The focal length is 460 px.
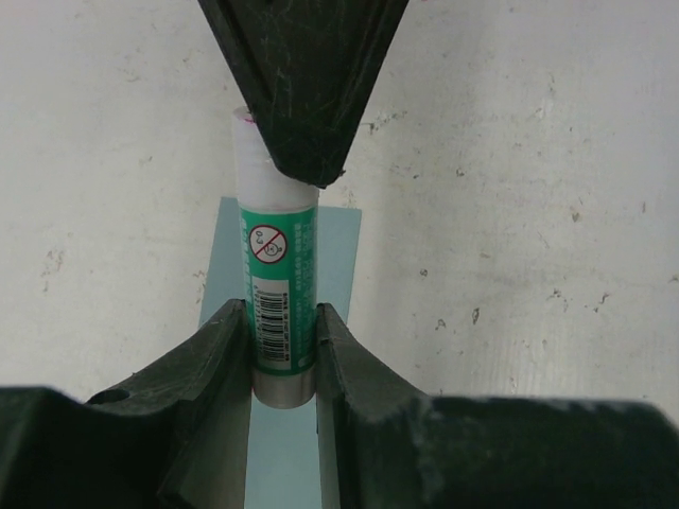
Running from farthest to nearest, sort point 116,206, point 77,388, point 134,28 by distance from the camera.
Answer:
point 134,28
point 116,206
point 77,388

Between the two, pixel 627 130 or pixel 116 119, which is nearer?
pixel 627 130

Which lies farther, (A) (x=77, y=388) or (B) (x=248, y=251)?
(A) (x=77, y=388)

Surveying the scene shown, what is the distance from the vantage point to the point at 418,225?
13.29 inches

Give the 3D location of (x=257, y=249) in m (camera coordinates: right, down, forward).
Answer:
(-0.020, -0.001, 0.111)

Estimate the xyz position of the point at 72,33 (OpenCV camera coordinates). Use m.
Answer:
(-0.249, -0.207, 0.407)

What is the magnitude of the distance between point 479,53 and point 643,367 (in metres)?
0.246

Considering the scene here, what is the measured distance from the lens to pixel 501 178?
338 mm

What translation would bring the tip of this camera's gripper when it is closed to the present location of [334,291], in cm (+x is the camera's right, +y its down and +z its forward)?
(1.4, 0.8, 18.6)

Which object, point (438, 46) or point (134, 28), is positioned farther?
point (134, 28)

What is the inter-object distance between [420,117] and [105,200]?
26.4 centimetres

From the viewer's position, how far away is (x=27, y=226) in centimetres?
37.2

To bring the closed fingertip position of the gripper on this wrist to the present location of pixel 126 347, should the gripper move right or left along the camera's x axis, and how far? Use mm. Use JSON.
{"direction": "left", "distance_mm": 147}

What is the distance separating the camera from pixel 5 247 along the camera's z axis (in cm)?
37.0

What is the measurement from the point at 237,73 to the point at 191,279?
0.941 ft

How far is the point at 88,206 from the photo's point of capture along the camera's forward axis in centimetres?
37.0

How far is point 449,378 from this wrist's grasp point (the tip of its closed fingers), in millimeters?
201

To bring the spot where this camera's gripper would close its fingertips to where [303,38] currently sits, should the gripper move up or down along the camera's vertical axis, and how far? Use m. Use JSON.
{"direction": "up", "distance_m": 0.056}

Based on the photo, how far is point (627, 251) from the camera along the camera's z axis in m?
0.320

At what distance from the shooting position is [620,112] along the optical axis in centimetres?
33.9

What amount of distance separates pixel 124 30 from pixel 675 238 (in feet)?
1.526

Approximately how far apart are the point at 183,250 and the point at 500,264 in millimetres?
235

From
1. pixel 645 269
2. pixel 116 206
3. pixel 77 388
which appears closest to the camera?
pixel 645 269

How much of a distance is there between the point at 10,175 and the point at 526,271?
434mm

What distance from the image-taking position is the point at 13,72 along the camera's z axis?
1.333 ft

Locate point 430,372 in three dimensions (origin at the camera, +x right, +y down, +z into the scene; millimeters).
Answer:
(61, 80, 317)

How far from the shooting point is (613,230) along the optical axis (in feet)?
1.062
